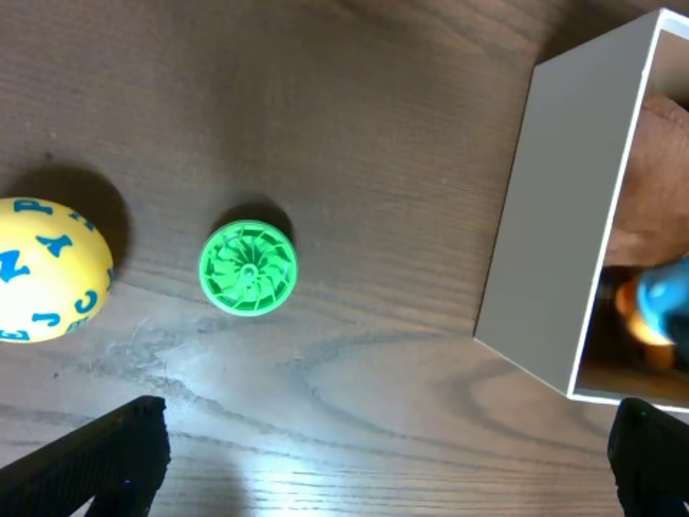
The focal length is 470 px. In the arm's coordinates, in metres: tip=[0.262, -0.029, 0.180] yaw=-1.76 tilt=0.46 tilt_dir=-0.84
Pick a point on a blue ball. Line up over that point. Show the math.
Blue ball: at (686, 293)
Spot straight below the gripper: (291, 292)
Offset right in the image: about 0.205 m
Offset up in the image: about 0.003 m
Image right, in the arm's axes = (cos(yaw), sin(yaw)) = (cos(-1.76), sin(-1.76)) = (-0.188, -0.982)
Image up, in the arm's axes = (-sin(yaw), cos(yaw)) = (0.982, -0.188)
Move = offset right * image right + offset up * image up = 0.205 * (-0.188, -0.982) + 0.003 * (0.982, -0.188) = (-0.036, -0.202) m
Goal = tip + move = (0.262, -0.029) + (-0.036, -0.202) = (0.226, -0.231) m
Distance to move = sqrt((-0.036)^2 + (-0.202)^2) = 0.205 m
Lined up before moving (within 0.02 m)? 0.205 >= 0.02, so no
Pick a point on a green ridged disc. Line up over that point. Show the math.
Green ridged disc: at (249, 269)
Spot straight below the gripper: (291, 292)
Offset right in the image: about -0.022 m
Offset up in the image: about 0.014 m
Image right, in the arm's axes = (cos(yaw), sin(yaw)) = (cos(-1.76), sin(-1.76)) = (-0.188, -0.982)
Image up, in the arm's axes = (-sin(yaw), cos(yaw)) = (0.982, -0.188)
Move = offset right * image right + offset up * image up = -0.022 * (-0.188, -0.982) + 0.014 * (0.982, -0.188) = (0.018, 0.019) m
Goal = tip + move = (0.262, -0.029) + (0.018, 0.019) = (0.280, -0.010) m
Distance to move = sqrt(0.018^2 + 0.019^2) = 0.026 m
Lined up before moving (within 0.02 m)? 0.026 >= 0.02, so no
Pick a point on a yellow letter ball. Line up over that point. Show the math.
Yellow letter ball: at (19, 269)
Spot straight below the gripper: (291, 292)
Offset right in the image: about -0.113 m
Offset up in the image: about 0.020 m
Image right, in the arm's axes = (cos(yaw), sin(yaw)) = (cos(-1.76), sin(-1.76)) = (-0.188, -0.982)
Image up, in the arm's axes = (-sin(yaw), cos(yaw)) = (0.982, -0.188)
Move = offset right * image right + offset up * image up = -0.113 * (-0.188, -0.982) + 0.020 * (0.982, -0.188) = (0.041, 0.107) m
Goal = tip + move = (0.262, -0.029) + (0.041, 0.107) = (0.303, 0.078) m
Distance to move = sqrt(0.041^2 + 0.107^2) = 0.115 m
Lined up before moving (within 0.02 m)? 0.115 >= 0.02, so no
